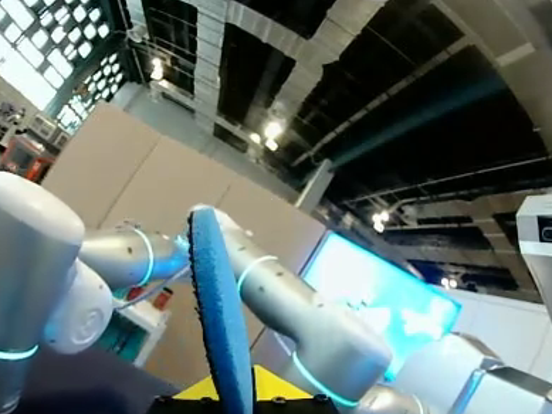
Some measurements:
Input: am i right that the spot at (161, 16) is further from camera than the spot at (144, 175)
Output: Yep
Input: What's the depth of the spot at (205, 135) in this frame? A rough figure will do.
Output: 818 centimeters
Input: Compared with the spot at (81, 404), is the spot at (114, 406) farther from the camera?
Output: Yep
